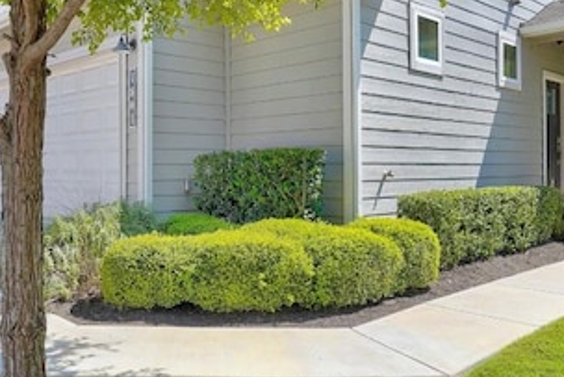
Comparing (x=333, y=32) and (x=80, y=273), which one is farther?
(x=333, y=32)

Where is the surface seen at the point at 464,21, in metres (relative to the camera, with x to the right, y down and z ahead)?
(2.97, -2.77, 9.35)

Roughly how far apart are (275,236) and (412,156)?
137 inches

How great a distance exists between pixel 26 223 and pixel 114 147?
6.59 m

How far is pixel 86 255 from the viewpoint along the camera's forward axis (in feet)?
20.5

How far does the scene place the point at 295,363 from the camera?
4.23 meters

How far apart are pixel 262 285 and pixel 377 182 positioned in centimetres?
302

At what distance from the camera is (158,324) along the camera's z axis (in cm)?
516

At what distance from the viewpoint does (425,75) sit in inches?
340

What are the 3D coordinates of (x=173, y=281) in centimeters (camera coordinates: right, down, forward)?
(-106, 88, 533)

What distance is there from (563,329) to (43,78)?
4851 millimetres

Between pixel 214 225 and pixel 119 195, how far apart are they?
2165mm

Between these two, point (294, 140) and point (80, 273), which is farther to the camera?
point (294, 140)

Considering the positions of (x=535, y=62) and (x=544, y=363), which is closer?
(x=544, y=363)

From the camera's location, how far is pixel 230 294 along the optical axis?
534cm

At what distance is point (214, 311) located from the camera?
543 centimetres

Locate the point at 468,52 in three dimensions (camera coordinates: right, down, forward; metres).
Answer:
(3.05, -2.27, 9.46)

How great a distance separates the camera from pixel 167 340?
15.3 feet

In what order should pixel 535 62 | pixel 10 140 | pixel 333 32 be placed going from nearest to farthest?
1. pixel 10 140
2. pixel 333 32
3. pixel 535 62

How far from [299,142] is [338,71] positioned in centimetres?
116

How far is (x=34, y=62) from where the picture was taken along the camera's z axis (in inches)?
84.2

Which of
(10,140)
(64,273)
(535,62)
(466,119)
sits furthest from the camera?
(535,62)

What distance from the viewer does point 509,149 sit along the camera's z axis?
10.6 m
